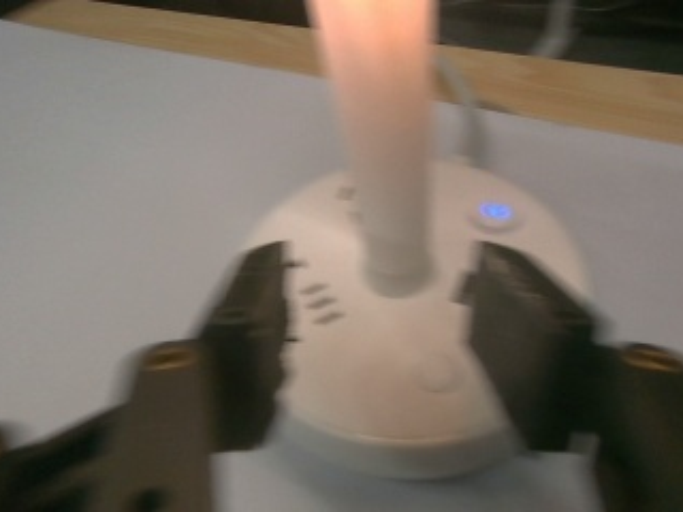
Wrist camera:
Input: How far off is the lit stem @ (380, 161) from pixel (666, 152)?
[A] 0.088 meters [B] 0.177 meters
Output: [B]
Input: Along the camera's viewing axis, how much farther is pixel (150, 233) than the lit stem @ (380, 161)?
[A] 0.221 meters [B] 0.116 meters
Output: [B]
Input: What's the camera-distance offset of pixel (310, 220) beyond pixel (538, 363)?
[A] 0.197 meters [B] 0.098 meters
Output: [B]
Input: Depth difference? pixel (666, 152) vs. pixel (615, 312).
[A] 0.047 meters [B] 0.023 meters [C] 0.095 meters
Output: [A]
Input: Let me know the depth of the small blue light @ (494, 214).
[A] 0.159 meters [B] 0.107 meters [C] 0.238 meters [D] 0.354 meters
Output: [A]
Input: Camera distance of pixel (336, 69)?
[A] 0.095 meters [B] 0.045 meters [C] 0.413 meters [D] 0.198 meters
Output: [A]
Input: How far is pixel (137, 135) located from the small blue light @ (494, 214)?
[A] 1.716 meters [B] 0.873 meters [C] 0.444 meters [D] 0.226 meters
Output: [D]
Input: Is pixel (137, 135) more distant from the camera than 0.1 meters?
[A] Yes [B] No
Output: [A]
